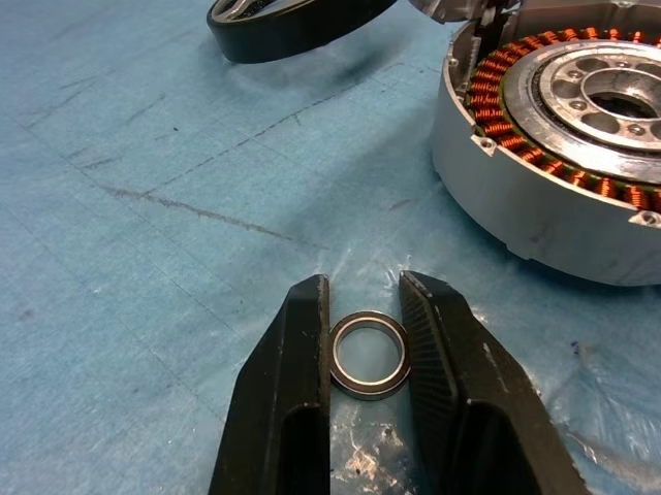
Input: Which one is closer to the lens, the motor housing @ 578,155 or the spoked rotor @ 294,20, in this image? Tell me briefly.
Output: The motor housing is in front.
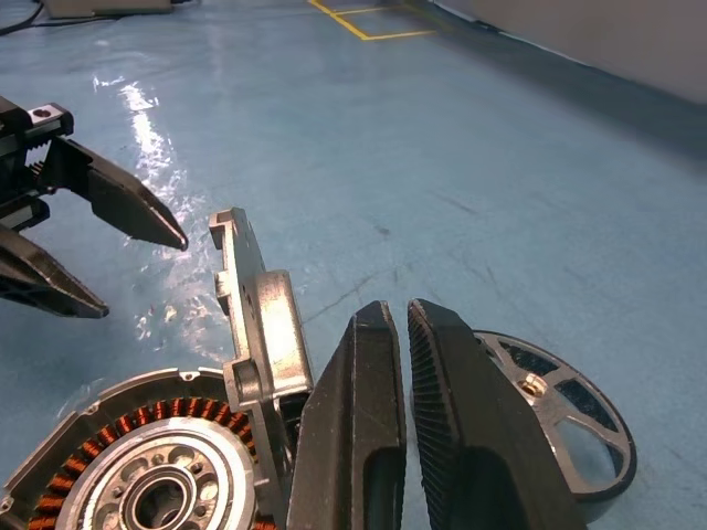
Input: Which one is closer to the lens, the point at 333,20 or the point at 116,200, in this image? Tell me briefly.
Output: The point at 116,200 is in front.
